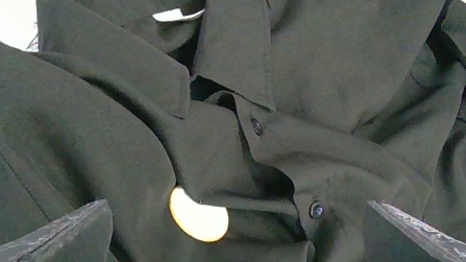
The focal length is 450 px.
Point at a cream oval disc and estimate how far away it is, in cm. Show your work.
Location: (198, 214)
Endpoints: (188, 235), (202, 204)
Apparent size = √((202 − 188)² + (235 − 204)²) = 34 px
Actual size ≈ 2.2 cm
Depth = focal length × actual size / apparent size = 450 × 2.2 / 34 = 29.1 cm
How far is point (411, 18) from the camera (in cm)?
35.1
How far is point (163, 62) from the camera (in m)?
0.266
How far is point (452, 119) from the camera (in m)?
0.371
